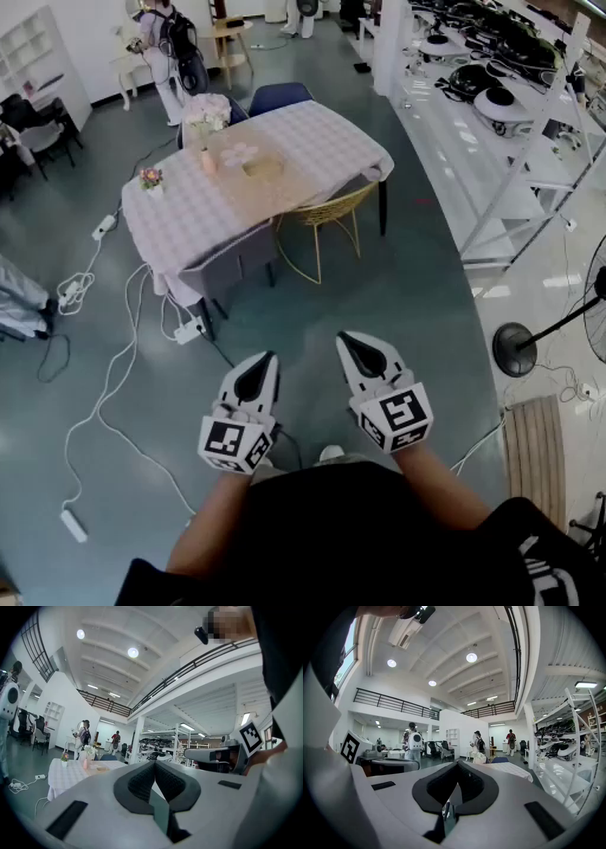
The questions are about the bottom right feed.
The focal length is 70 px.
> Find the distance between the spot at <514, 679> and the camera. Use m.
roughly 4.26 m
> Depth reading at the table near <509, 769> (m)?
roughly 0.84 m
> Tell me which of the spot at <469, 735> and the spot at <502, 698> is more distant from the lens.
the spot at <502, 698>
